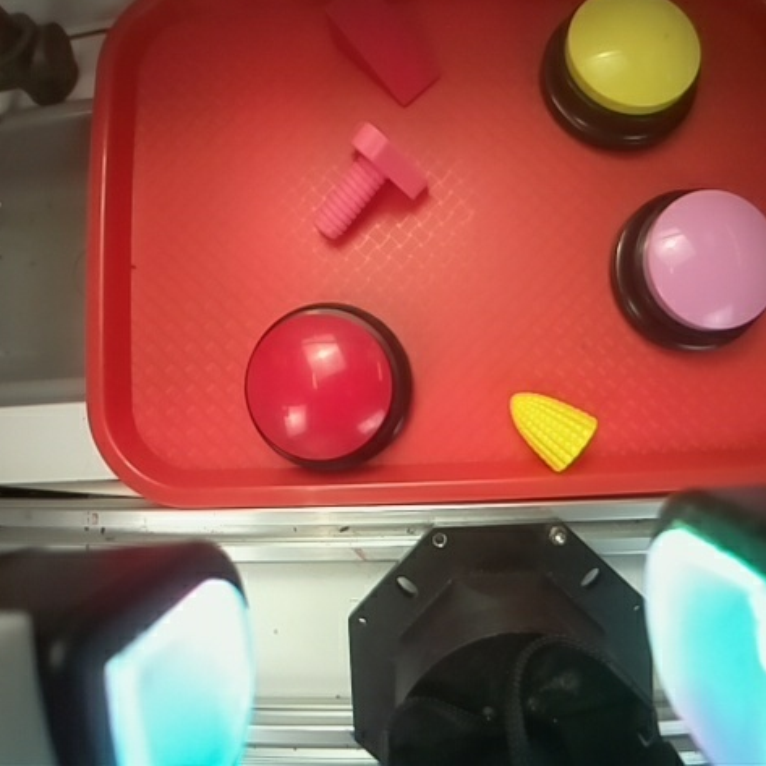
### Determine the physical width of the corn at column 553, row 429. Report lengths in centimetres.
3 cm.

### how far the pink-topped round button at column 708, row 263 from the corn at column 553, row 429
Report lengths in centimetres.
12 cm.

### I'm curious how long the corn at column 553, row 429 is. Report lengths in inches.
2 in.

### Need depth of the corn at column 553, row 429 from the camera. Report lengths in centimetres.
27 cm.

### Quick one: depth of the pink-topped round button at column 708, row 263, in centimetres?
27 cm.

